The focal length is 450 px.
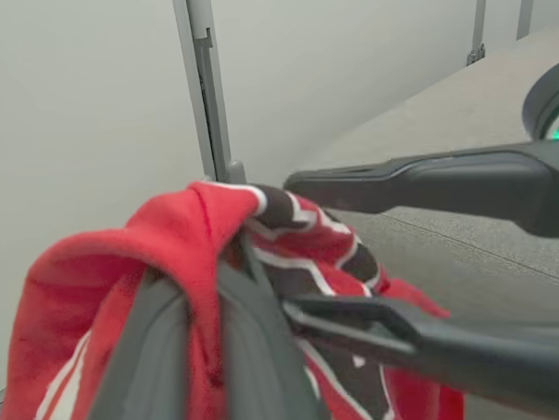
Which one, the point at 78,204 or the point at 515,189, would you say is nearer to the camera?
the point at 515,189

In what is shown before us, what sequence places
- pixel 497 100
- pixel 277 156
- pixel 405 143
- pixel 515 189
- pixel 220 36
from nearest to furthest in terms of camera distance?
pixel 515 189
pixel 405 143
pixel 497 100
pixel 220 36
pixel 277 156

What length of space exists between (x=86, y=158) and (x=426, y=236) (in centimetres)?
47.7

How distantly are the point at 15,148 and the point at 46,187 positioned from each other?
0.242 feet

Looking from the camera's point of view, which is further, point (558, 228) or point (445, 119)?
point (445, 119)

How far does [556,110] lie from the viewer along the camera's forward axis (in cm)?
15.4

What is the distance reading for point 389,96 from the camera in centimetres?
122.3

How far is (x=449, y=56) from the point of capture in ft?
4.575

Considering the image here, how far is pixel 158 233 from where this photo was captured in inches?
3.36

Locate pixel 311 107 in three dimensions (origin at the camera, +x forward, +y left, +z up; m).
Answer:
(1.005, -0.071, 0.227)

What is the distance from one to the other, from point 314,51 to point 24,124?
24.06 inches

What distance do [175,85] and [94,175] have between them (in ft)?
0.662

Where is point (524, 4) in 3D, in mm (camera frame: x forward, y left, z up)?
(1337, -698, 590)

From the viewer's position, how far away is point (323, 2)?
91.8 centimetres

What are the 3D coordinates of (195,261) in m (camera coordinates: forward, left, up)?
(0.080, 0.015, -0.009)

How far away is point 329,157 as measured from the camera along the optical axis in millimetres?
630

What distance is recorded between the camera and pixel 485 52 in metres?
1.498

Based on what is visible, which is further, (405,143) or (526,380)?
(405,143)

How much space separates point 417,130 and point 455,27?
2.977 ft

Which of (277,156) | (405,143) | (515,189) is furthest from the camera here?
(277,156)

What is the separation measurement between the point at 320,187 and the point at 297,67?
84.1 centimetres

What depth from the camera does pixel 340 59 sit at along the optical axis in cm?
102.1

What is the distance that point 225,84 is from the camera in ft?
2.638
